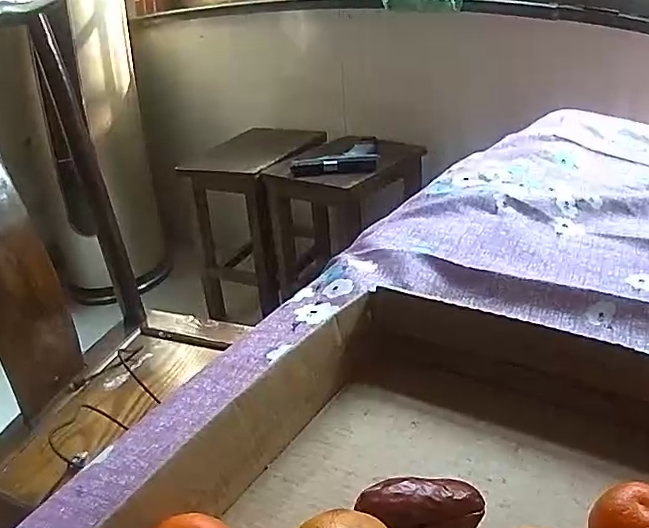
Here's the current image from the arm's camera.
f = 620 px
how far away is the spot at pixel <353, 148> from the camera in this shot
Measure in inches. That's 60.2 in.
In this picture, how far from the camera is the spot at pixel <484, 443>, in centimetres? About 25.7 cm from the camera.
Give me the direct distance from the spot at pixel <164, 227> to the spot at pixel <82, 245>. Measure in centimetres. My estimate is 32.4 cm.
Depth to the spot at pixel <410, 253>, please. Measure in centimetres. I'd estimate 39.8 cm.
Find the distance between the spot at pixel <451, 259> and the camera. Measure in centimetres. The spot at pixel <451, 259> sits about 40.3 cm away.
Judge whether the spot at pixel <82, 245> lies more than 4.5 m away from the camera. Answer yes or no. No
